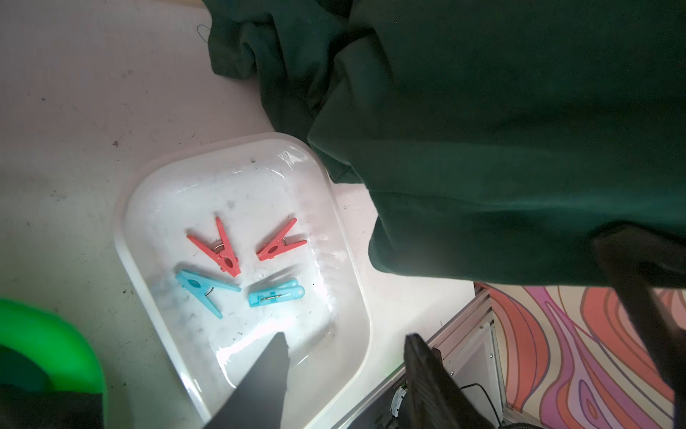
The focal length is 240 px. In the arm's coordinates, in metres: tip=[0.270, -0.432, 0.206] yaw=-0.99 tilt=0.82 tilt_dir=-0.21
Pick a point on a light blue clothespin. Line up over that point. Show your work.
Light blue clothespin: pixel (289, 291)
Where the gripper would land: (235, 275)
Gap right in the picture ≈ 0.051 m
Gap up in the picture ≈ -0.018 m
Picture right, in the arm's axes = (cos(yaw), sin(yaw)) = (cos(-0.99), sin(-0.99)) = (0.549, -0.836)
Picture up, in the arm's axes = (-sin(yaw), cos(yaw)) = (0.836, 0.549)
Move = gap right × picture right + gap up × picture up = 0.051 × (0.549, -0.836) + (-0.018) × (0.836, 0.549) = (0.013, -0.053) m
Goal = tip + move = (0.270, -0.432) + (0.013, -0.053) = (0.283, -0.485) m
Distance to move = √(0.013² + (-0.053)²) = 0.055 m
Lined up before the move (within 0.02 m)? 0.055 ≥ 0.02, so no
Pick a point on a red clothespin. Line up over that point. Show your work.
Red clothespin: pixel (225, 258)
Where the gripper would land: (235, 275)
Gap right in the picture ≈ -0.009 m
Gap up in the picture ≈ 0.017 m
Picture right, in the arm's axes = (cos(yaw), sin(yaw)) = (cos(-0.99), sin(-0.99)) = (0.549, -0.836)
Picture up, in the arm's axes = (-sin(yaw), cos(yaw)) = (0.836, 0.549)
Move = gap right × picture right + gap up × picture up = -0.009 × (0.549, -0.836) + 0.017 × (0.836, 0.549) = (0.009, 0.017) m
Goal = tip + move = (0.270, -0.432) + (0.009, 0.017) = (0.279, -0.415) m
Distance to move = √(0.009² + 0.017²) = 0.019 m
Lined up before the move (within 0.02 m)? 0.019 < 0.02, so yes
